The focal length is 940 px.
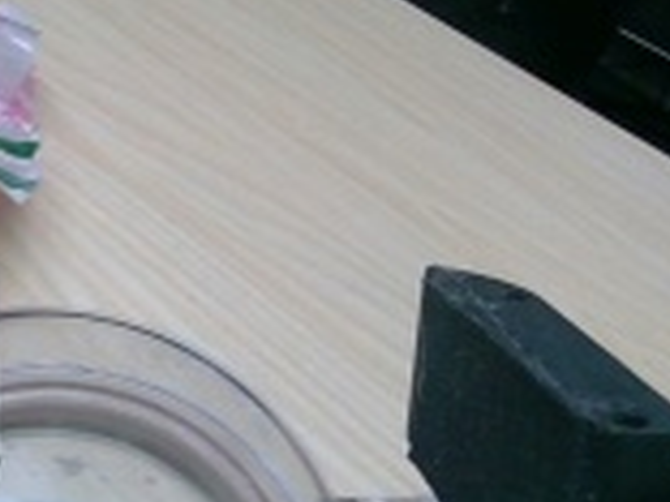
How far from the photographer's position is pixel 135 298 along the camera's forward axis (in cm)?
30.6

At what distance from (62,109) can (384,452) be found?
0.192 m

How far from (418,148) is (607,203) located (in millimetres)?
91

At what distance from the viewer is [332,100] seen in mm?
457

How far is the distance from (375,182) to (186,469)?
27.1 cm

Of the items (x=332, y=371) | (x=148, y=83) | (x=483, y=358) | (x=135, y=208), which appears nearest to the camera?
(x=483, y=358)

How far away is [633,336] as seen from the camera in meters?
0.390

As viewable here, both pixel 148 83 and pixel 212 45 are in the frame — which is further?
pixel 212 45

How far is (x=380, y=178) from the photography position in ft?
1.368

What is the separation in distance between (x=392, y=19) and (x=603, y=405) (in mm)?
497

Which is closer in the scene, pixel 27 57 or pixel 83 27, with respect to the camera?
pixel 27 57

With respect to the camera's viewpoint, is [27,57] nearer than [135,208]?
Yes

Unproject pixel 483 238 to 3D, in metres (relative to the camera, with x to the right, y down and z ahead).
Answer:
(0.058, -0.005, 0.409)

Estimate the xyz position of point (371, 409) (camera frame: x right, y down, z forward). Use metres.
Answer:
(0.010, 0.051, 0.308)

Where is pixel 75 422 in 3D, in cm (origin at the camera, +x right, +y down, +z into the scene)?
(-4.4, 2.9, 15.4)

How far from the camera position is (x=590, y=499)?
0.076 m

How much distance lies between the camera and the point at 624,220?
460mm

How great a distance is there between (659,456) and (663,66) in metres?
2.176

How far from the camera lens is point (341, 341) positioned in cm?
32.8

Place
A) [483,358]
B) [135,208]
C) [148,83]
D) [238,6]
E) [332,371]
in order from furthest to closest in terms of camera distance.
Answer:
[238,6]
[148,83]
[135,208]
[332,371]
[483,358]

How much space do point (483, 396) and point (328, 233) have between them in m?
0.284

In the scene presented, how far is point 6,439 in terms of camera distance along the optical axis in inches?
5.99

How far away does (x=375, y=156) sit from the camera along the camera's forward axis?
0.431 metres
